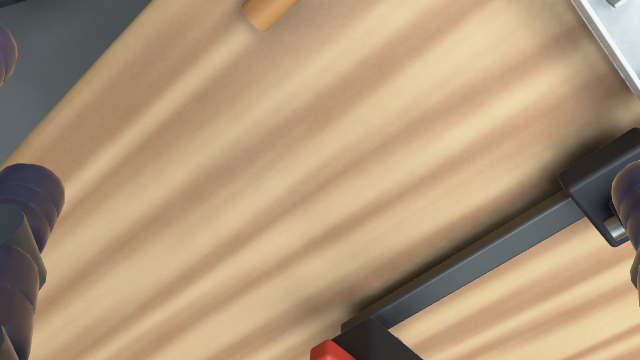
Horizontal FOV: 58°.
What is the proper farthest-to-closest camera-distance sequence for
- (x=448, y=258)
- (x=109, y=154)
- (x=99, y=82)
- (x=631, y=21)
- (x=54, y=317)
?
(x=54, y=317)
(x=448, y=258)
(x=109, y=154)
(x=99, y=82)
(x=631, y=21)

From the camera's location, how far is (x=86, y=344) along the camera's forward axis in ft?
1.800

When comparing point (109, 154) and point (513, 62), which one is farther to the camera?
point (109, 154)

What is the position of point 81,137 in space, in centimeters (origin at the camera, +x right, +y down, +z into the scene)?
(-17.5, -3.1, 42.0)

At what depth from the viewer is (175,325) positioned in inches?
20.90

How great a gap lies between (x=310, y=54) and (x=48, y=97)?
3.368 feet

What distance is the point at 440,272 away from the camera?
0.454 metres

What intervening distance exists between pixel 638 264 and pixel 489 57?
26.1 cm

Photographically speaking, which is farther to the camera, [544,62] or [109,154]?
[109,154]

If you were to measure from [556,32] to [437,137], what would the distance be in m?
0.103

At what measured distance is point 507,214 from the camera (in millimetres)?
450

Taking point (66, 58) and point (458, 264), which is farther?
point (66, 58)

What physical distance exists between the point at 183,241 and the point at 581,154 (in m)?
0.316

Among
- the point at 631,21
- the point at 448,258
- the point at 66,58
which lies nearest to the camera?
the point at 631,21

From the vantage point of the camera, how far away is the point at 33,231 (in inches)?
5.80

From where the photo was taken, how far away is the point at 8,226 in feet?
0.453

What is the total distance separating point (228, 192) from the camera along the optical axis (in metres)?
0.445

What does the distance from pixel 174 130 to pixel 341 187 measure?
131 mm

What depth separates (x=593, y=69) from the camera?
0.382m

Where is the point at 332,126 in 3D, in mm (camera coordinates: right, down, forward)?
(9, -38, 410)

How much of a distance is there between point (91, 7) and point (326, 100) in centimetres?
89.1

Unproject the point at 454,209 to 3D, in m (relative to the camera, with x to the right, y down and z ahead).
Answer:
(0.105, 0.023, 0.449)

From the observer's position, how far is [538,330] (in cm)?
52.3
